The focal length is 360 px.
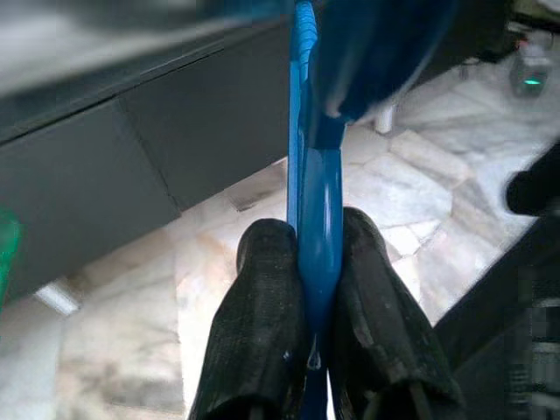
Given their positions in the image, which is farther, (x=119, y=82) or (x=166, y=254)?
(x=166, y=254)

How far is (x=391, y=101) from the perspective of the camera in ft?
0.229

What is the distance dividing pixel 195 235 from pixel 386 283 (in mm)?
1049

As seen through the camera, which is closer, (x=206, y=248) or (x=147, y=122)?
(x=147, y=122)

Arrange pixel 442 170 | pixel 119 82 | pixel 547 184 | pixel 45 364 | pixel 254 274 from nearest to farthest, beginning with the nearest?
pixel 254 274 → pixel 547 184 → pixel 119 82 → pixel 45 364 → pixel 442 170

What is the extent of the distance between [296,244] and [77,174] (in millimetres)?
686

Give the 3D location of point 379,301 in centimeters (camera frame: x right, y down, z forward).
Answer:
(1.7, 1.6, 6.2)

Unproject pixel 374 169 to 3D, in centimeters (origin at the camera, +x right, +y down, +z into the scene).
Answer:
(28.9, -12.8, 113.6)

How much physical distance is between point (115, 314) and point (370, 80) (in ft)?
3.384

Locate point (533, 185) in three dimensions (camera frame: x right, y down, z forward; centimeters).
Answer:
(26.3, -2.6, 37.3)

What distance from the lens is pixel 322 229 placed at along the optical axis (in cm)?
7.3

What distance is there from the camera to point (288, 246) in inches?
3.05

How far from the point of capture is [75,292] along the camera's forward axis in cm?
98.0

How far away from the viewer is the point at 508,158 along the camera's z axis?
1084 millimetres

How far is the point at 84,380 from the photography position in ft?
2.761

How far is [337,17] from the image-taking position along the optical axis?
0.060 m

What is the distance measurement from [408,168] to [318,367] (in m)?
1.125

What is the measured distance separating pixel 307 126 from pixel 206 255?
0.982 m

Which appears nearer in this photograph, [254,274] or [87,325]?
[254,274]

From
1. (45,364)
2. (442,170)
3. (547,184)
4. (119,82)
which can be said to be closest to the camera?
(547,184)

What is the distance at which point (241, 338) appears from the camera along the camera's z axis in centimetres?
5.7

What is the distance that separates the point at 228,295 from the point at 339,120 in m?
0.040

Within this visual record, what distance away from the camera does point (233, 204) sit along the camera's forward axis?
1.132 metres
